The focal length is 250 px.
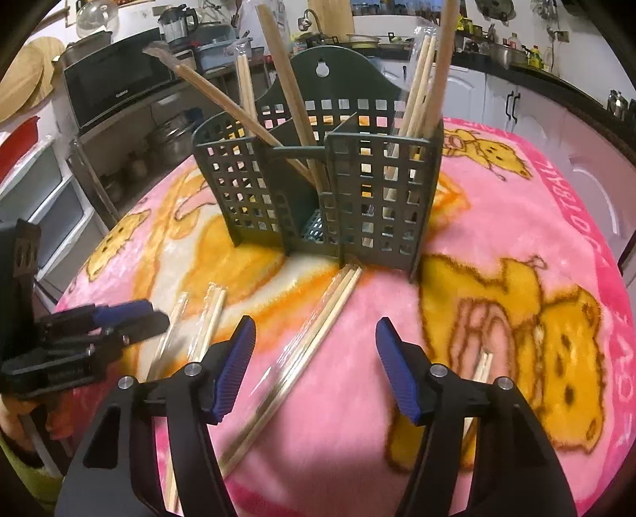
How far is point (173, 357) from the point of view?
0.161 meters

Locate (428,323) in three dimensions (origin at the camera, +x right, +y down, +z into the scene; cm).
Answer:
(7.8, 4.3, 15.3)

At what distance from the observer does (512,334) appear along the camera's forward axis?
13.0 centimetres

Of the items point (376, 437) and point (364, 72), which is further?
point (364, 72)

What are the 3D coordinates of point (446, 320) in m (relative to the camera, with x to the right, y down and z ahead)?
(0.093, 0.042, 0.151)

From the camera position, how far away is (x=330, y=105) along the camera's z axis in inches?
6.76

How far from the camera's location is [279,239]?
8.41 inches

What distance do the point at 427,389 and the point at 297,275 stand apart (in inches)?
5.70

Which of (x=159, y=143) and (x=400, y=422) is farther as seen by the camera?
(x=159, y=143)

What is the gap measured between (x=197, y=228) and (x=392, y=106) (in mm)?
247

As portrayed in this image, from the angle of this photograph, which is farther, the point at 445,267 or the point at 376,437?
the point at 445,267

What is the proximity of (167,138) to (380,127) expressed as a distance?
3.248 ft

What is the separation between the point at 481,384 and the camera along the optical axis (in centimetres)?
6.7

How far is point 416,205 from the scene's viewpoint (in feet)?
0.447

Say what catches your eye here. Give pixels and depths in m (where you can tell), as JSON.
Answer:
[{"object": "pink blanket", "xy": [497, 255], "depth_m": 0.174}, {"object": "microwave", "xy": [115, 84]}, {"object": "dark green holder", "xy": [318, 187]}, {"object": "long wooden utensil", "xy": [223, 96], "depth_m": 0.109}]

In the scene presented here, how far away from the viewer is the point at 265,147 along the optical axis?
14.5 centimetres

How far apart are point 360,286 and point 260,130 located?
13.1 centimetres

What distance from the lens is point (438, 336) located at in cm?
14.5
